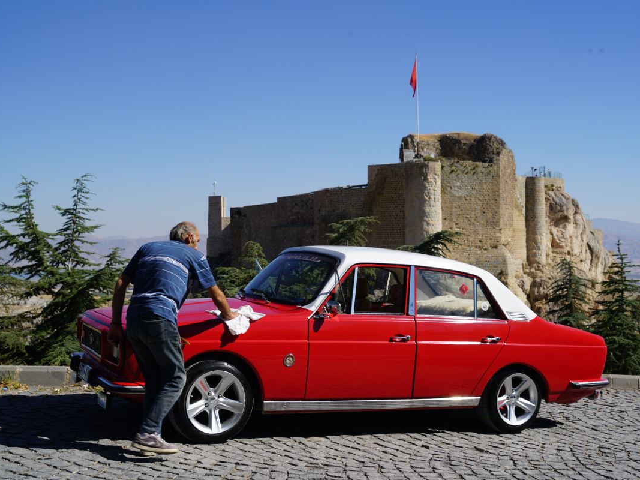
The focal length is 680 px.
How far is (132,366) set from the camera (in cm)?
504

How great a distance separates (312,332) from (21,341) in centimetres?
674

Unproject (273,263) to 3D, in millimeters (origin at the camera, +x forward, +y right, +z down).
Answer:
(6440, -439, 226)

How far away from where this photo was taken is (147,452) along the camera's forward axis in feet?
15.4

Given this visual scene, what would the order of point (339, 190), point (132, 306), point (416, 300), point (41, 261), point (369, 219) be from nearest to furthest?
1. point (132, 306)
2. point (416, 300)
3. point (41, 261)
4. point (369, 219)
5. point (339, 190)

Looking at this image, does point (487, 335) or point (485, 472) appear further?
point (487, 335)

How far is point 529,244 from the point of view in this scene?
3814 cm

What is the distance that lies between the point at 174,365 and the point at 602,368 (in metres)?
4.25

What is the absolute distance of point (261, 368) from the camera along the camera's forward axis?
5.25 meters

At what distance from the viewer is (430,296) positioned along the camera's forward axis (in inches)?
237

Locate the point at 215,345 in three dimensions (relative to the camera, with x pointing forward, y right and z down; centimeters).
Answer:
(511, -79, 80)

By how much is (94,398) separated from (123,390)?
1.68m

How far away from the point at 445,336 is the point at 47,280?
26.9 ft

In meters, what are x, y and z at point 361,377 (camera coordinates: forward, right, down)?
(5.59, 0.34, 1.14)

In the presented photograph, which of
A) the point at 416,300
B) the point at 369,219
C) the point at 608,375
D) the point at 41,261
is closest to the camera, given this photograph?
the point at 416,300

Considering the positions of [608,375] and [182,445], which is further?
[608,375]

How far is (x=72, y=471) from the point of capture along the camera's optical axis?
173 inches

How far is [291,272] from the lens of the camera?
614 centimetres

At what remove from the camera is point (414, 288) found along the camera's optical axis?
5.96 m

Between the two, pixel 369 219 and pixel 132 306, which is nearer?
pixel 132 306

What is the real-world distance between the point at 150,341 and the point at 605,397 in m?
5.69

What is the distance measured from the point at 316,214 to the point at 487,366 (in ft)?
102

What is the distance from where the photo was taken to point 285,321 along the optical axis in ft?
17.6
